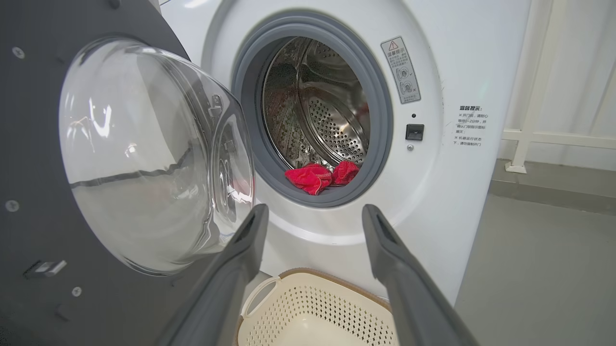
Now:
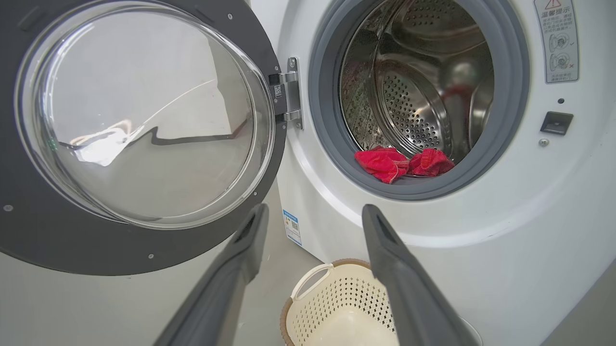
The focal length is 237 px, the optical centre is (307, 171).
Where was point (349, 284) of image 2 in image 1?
[299, 293]
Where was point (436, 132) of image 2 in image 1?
[358, 145]
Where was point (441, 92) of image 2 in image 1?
[354, 112]
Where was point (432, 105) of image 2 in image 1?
[350, 123]
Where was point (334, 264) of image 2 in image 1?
[281, 276]
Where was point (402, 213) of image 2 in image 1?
[328, 218]
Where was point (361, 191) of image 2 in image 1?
[293, 205]
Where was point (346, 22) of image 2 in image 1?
[257, 63]
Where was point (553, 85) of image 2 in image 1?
[406, 105]
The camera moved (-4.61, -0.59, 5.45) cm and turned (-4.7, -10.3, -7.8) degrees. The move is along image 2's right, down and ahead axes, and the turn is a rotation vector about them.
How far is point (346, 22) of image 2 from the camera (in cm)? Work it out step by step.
In image 1: (257, 63)
Lens distortion: small
With the camera's turn undone = (257, 63) rotated by (4.7, 10.3, 7.8) degrees = (316, 37)
Disparity in x = 316 - 346 = -30 px
Pixels from centre = 316 - 307 = 9 px
Depth = (focal length × move right - pixels from centre × move ahead) / disparity = (237 × (-4.61) - 9 × 5.45) / (-30) = (-1092.57 - 49.05) / (-30) = -1141.62 / (-30) = 38.1 cm
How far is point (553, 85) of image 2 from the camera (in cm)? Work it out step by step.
In image 1: (406, 105)
Lens distortion: too large to triangulate
Depth ≈ 22.0 cm
